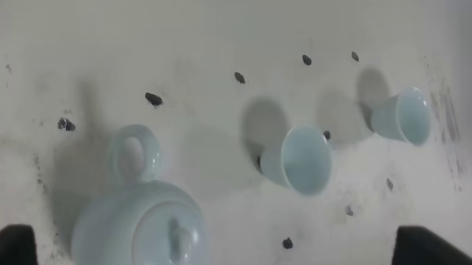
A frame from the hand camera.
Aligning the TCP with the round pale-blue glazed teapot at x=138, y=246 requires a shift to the left.
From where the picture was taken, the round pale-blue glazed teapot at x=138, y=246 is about 30.0 cm away.
